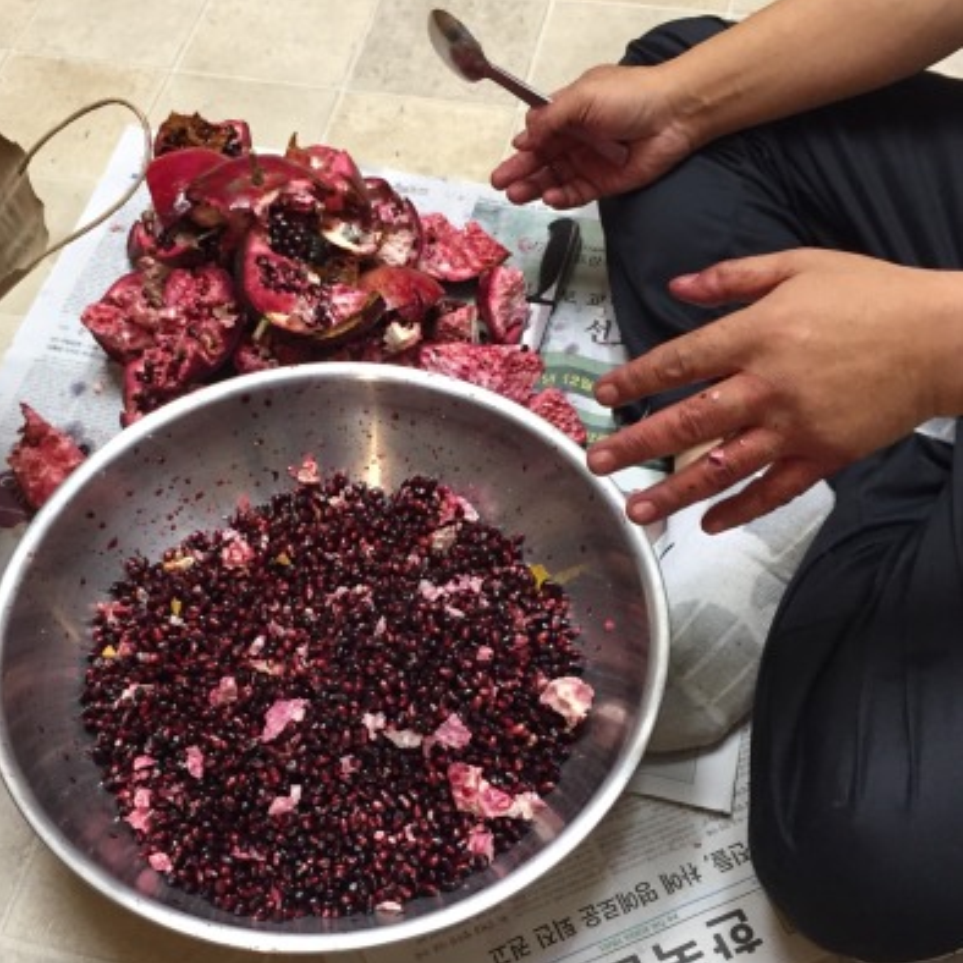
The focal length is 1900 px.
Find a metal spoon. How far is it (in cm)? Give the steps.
Location: (482, 67)
Opposite edges: (428, 25), (624, 162)
Size in pixels = √((624 - 428)² + (162 - 25)²) = 239 px
Actual size ≈ 15.3 cm
Distance from the camera = focal length · actual size / size in pixels = 1900 · 15.3 / 239 = 121.6 cm
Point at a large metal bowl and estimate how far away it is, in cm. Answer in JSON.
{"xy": [257, 463], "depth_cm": 117.3}
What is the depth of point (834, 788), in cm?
98.7
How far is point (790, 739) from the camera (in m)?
1.018
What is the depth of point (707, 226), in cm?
115.4
